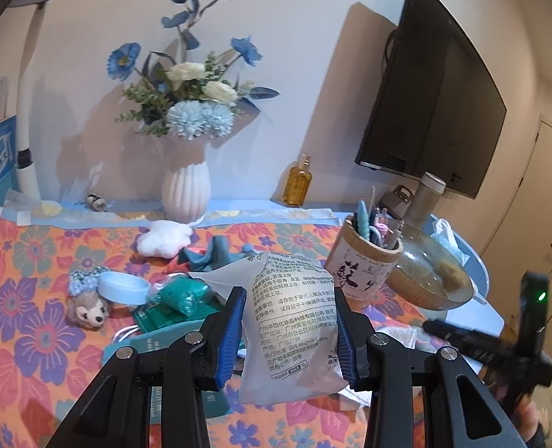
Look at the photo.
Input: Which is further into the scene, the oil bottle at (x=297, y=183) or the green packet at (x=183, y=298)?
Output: the oil bottle
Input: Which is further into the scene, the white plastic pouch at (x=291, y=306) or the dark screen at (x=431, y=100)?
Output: the dark screen
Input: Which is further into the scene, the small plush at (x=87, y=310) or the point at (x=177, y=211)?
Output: the point at (x=177, y=211)
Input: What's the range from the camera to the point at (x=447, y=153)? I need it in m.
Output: about 0.627 m
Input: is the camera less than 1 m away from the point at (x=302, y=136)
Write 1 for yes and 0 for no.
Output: 1
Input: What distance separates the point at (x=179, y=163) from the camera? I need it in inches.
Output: about 14.1 in
